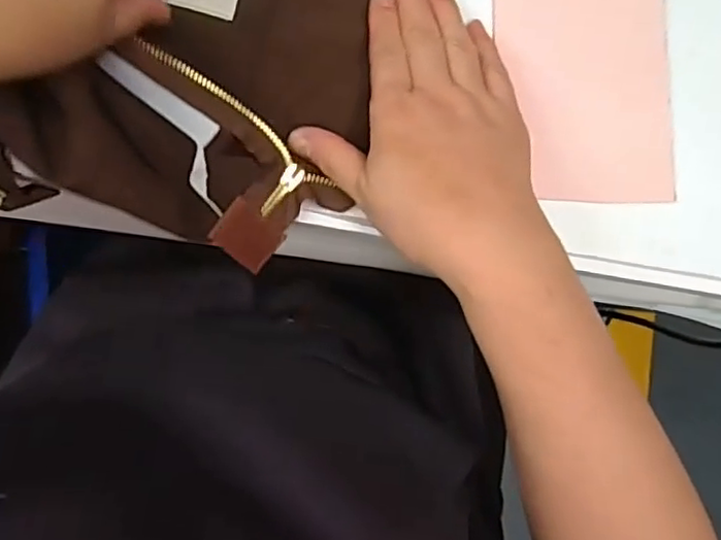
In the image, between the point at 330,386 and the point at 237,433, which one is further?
the point at 330,386

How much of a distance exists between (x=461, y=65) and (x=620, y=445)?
7.88 inches

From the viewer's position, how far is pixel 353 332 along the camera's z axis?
0.519 meters

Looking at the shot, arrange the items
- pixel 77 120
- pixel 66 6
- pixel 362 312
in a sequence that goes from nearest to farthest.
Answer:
pixel 66 6 → pixel 77 120 → pixel 362 312

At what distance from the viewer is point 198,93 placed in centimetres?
34.1

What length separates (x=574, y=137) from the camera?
370mm

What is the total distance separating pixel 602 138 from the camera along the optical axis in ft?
1.213

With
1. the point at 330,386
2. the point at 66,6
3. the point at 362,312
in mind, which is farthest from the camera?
the point at 362,312

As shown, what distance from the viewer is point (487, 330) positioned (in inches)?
11.88

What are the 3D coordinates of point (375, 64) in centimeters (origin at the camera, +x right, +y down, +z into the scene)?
(0.8, -10.9, 33.9)

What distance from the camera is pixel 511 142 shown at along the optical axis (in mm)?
322

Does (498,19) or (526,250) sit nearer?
(526,250)

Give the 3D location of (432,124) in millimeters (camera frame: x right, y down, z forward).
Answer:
(36, -72, 317)

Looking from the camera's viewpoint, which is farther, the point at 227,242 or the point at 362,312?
the point at 362,312

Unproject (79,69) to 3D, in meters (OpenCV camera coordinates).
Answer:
(-0.125, -0.091, 0.294)

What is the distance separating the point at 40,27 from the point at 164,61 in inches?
3.39

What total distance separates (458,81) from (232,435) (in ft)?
0.673

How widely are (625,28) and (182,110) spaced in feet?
0.834

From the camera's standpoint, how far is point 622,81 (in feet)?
1.210

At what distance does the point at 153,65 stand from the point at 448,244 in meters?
0.176

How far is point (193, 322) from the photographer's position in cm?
47.2

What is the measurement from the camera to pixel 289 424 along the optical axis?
344mm

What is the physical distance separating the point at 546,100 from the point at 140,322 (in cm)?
30.1
